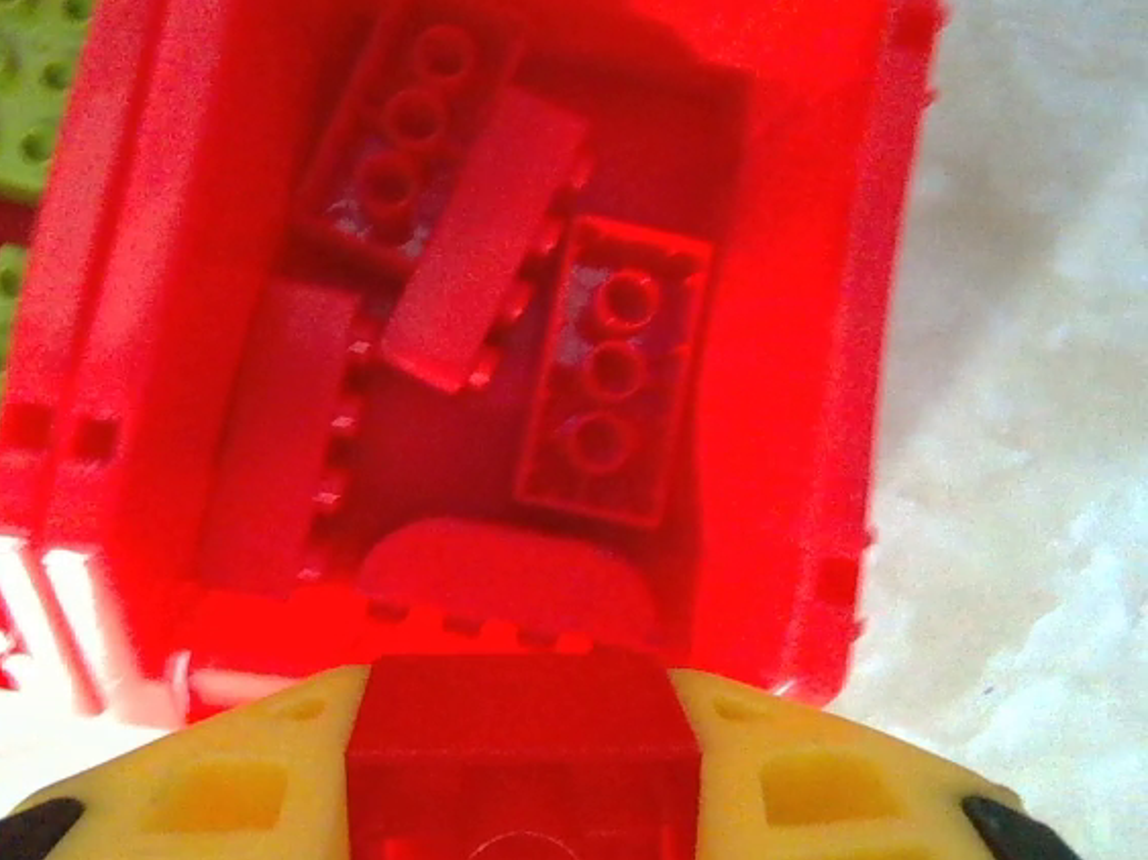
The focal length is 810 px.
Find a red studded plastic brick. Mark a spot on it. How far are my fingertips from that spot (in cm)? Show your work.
Where the fingertips would meet: pixel (501, 715), depth ≈ 9.3 cm
Red studded plastic brick: pixel (502, 771), depth ≈ 6.6 cm
Ahead = object depth − fingertip depth = 6.6 − 9.3 = -2.7 cm
Right of the fingertips ≈ 0.0 cm
Down from the fingertips ≈ -0.6 cm
Distance = √(ahead² + right² + down²) = √((-2.7)² + 0.0² + (-0.6)²) = 2.8 cm
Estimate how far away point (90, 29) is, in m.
0.118
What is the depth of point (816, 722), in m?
0.075
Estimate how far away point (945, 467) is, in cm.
20.6
